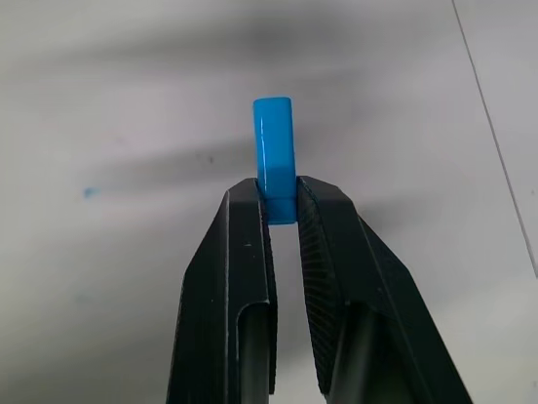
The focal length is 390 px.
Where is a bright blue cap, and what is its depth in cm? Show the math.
Position in the image: (272, 111)
Opposite edges: (271, 97), (279, 223)
Span in pixels = sqrt((279 - 271)**2 + (223 - 97)**2) = 126 px
True span ~ 3.1 cm
Depth = focal length * true span / span in pixels = 390 * 3.1 / 126 = 9.6 cm
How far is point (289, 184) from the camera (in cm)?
9.4
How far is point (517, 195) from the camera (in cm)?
20.3
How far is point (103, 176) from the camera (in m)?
0.144
